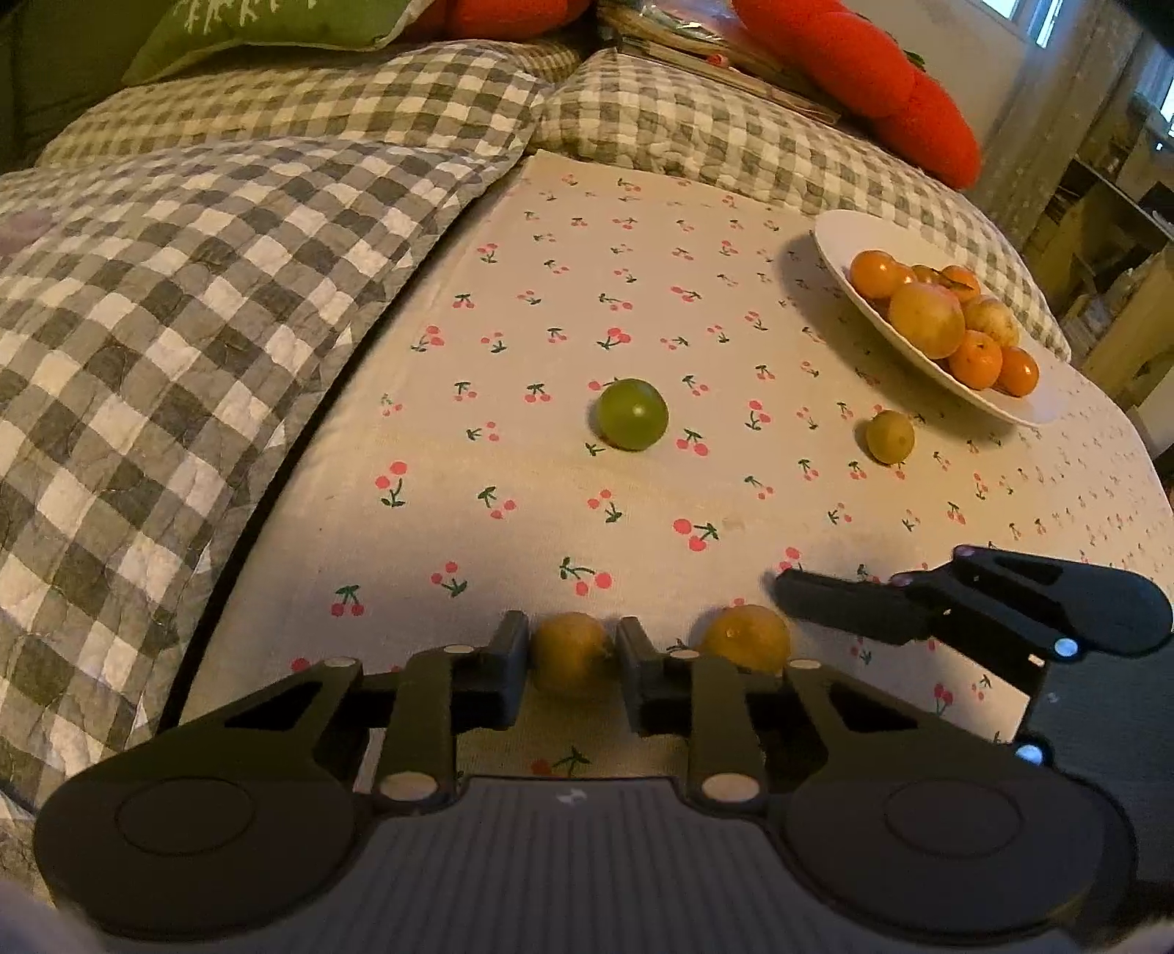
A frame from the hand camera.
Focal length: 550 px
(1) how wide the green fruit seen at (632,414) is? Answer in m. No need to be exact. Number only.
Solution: 0.03
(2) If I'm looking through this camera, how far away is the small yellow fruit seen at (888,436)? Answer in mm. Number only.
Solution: 228
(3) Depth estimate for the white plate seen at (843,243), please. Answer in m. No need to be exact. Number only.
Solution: 0.31
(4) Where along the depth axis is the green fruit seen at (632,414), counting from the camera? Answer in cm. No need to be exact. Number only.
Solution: 20
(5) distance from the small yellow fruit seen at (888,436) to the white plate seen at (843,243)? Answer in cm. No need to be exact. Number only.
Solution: 17
